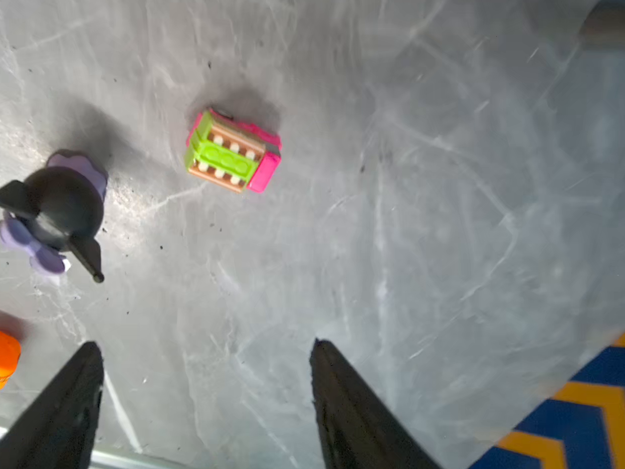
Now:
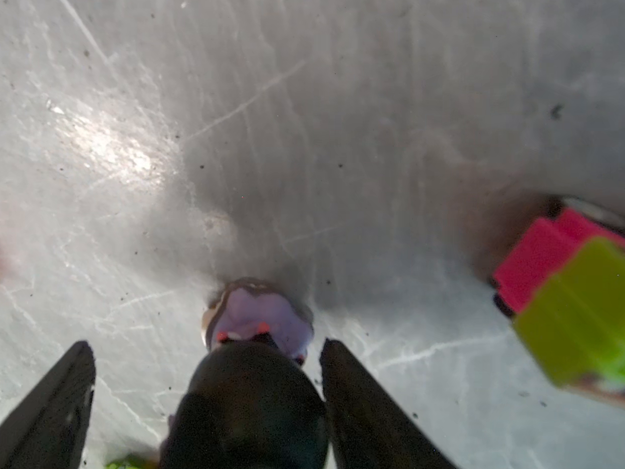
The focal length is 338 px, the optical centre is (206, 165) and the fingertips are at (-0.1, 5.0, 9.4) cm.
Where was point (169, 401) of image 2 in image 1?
out of view
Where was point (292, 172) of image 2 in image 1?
[88, 81]
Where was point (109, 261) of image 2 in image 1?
out of view
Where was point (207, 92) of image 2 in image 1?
[36, 21]
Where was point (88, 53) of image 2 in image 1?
out of view
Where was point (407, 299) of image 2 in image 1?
[153, 166]
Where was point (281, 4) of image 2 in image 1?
out of view
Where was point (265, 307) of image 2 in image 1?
[69, 165]
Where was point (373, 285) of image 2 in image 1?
[134, 157]
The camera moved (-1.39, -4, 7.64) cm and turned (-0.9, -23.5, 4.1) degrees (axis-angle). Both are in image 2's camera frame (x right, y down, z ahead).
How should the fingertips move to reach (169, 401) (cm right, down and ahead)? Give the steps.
Match in image 1: out of view, so can't triangulate
Depth by eye ≈ 13.9 cm
Right of the camera ≈ -1.5 cm
Down from the camera ≈ 9.1 cm
From the fingertips = (right, down, depth) − fingertips = (-1.5, 9.1, 13.9) − (-0.1, 5.0, 9.4) = (-1.4, 4.1, 4.5) cm
Would the fingertips close on that exact spot? no
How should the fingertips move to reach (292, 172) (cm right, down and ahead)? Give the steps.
Match in image 1: (88, 81)
Lens distortion: small, but non-square pixels can throw off triangulation
Depth by eye ≈ 9.2 cm
Right of the camera = (x − centre x) × depth / focal length = (292 − 206) × 9.2 / 338 = 2.3 cm
Down from the camera = (y − centre y) × depth / focal length = (172 − 165) × 9.2 / 338 = 0.2 cm
From the fingertips = (right, down, depth) − fingertips = (2.3, 0.2, 9.2) − (-0.1, 5.0, 9.4) = (2.4, -4.8, -0.2) cm
Would the fingertips close on that exact spot? no
